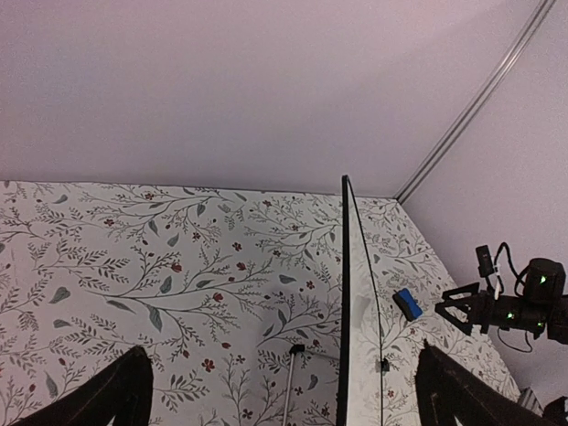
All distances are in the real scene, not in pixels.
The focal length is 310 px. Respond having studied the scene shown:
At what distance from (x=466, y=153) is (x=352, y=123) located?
1.386 feet

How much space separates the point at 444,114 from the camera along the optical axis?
742mm

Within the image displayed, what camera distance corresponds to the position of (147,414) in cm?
8.5

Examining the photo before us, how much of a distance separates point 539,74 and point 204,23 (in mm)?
840

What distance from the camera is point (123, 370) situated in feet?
0.25

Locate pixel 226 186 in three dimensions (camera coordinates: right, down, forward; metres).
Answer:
(-0.116, -0.053, 0.621)

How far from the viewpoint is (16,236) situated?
324mm

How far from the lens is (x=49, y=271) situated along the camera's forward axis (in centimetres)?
32.5

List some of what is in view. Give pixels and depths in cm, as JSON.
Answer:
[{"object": "thin metal prop rod", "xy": [291, 388], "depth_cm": 37.8}]

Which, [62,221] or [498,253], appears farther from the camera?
[498,253]

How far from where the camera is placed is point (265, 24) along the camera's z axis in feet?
1.29

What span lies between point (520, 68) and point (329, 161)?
0.63 meters

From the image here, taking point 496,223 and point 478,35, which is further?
point 496,223

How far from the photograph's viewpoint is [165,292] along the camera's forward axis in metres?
0.40

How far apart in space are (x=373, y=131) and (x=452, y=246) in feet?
1.43

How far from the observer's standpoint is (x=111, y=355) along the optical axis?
0.30 metres

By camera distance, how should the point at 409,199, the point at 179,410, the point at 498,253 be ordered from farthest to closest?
the point at 409,199, the point at 498,253, the point at 179,410

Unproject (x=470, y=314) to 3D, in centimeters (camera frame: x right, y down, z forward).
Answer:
(30.2, 16.4, 42.6)
